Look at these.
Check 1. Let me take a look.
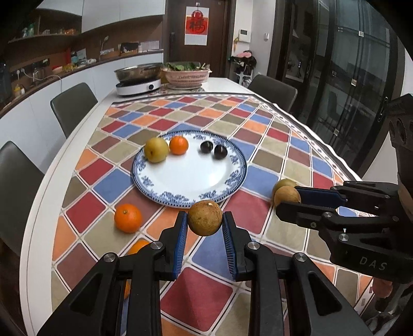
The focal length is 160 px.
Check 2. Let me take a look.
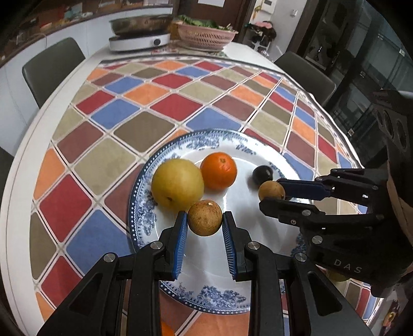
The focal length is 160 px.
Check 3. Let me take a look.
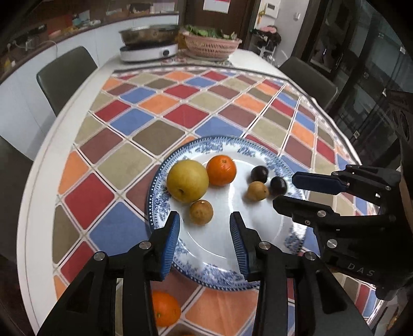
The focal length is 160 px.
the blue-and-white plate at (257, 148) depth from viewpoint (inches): 9.7
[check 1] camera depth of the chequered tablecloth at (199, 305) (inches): 5.4
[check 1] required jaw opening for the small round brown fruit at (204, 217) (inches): 1.0
